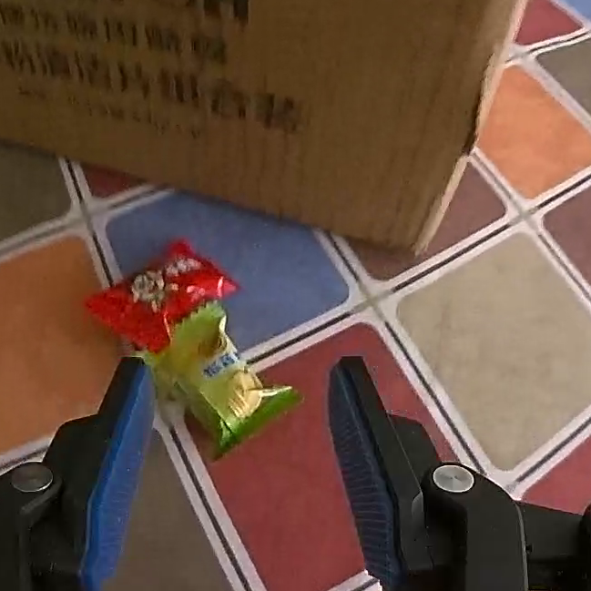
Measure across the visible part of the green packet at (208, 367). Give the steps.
Actual size ≈ 3.8 cm
Edge pixels: (174, 329), (261, 428)
Size in pixels = √((261 − 174)² + (428 − 329)²) = 132 px
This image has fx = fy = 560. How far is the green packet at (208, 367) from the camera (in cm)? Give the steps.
Depth = focal length × actual size / size in pixels = 560 × 3.8 / 132 = 16.1 cm
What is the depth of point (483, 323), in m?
0.17
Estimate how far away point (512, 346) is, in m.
0.17
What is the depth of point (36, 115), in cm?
19.6
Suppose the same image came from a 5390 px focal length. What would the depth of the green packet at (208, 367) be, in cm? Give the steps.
Depth = focal length × actual size / size in pixels = 5390 × 3.8 / 132 = 155.2 cm
